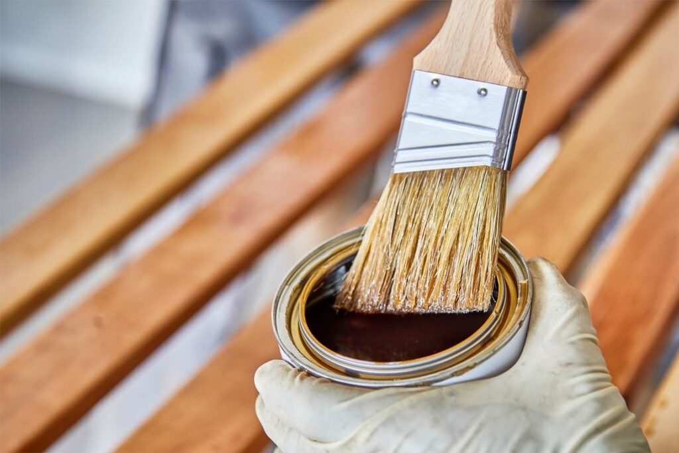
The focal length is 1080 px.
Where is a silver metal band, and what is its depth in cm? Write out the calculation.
Position in the image: (457, 123)
Opposite edges: (398, 133), (520, 113)
Apparent size = √((520 - 398)² + (133 - 113)²) = 124 px
Physical size ≈ 4.8 cm
Depth = focal length × physical size / apparent size = 1080 × 4.8 / 124 = 41.8 cm
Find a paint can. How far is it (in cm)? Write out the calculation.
Position in the image: (396, 333)
Opposite edges: (274, 319), (525, 333)
Apparent size = √((525 - 274)² + (333 - 319)²) = 251 px
Physical size ≈ 10.0 cm
Depth = focal length × physical size / apparent size = 1080 × 10.0 / 251 = 43.0 cm
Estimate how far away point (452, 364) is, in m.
0.398
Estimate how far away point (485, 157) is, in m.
0.415
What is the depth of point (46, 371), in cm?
58.8
